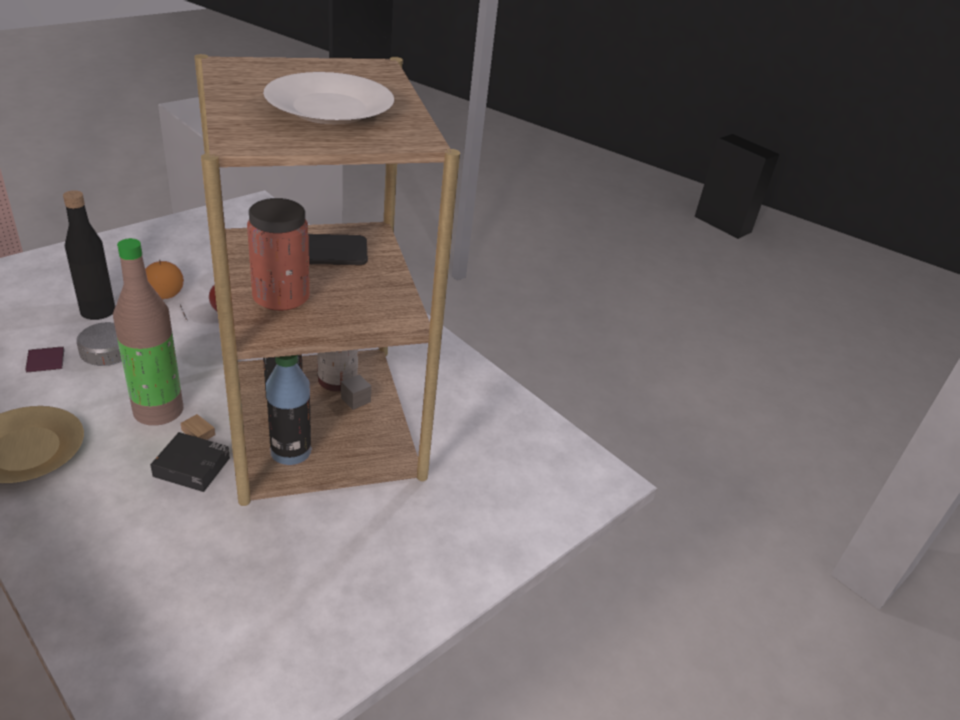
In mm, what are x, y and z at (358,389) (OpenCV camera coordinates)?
(-195, 47, 1306)

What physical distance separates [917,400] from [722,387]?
2.358 ft

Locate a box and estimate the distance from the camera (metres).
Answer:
[190, 461], 1.171 metres

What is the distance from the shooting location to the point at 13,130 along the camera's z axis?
3798 millimetres

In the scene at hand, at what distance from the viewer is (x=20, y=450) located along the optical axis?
46.60 inches

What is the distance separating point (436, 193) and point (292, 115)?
2.855 m

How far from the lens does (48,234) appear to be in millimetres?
3130

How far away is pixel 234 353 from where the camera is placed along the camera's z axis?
3.249 ft

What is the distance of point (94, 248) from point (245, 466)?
0.541 m

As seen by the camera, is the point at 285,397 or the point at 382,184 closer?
the point at 285,397

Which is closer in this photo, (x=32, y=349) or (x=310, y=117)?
(x=310, y=117)

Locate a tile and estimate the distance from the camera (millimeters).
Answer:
[44,359], 1340 millimeters

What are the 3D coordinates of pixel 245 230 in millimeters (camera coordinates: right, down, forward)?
(-355, -196, 1228)

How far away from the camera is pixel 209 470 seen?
1.162 meters

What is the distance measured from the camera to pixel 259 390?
1.331m

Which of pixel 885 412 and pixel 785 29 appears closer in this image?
pixel 885 412

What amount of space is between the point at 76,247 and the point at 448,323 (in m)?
1.689

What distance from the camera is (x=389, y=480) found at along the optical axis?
121.8 centimetres

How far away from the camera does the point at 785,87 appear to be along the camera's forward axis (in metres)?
3.733
